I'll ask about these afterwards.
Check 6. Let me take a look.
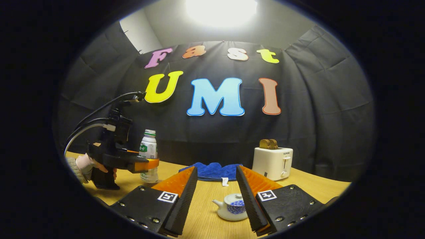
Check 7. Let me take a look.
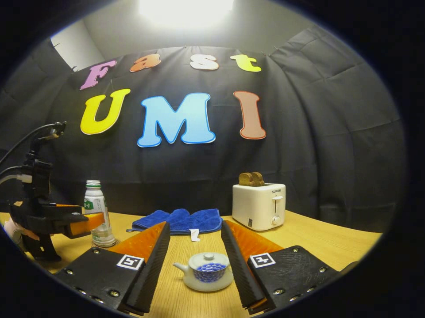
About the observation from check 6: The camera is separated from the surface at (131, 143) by 62.9 cm.
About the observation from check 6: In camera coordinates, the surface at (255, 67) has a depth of 82.9 cm.
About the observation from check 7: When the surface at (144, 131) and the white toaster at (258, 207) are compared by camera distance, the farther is the surface at (144, 131).
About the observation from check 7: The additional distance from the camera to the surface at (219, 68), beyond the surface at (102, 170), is 30.6 cm.
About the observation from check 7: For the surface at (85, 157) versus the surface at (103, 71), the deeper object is the surface at (103, 71).
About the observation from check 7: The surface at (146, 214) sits 59.0 cm from the camera.
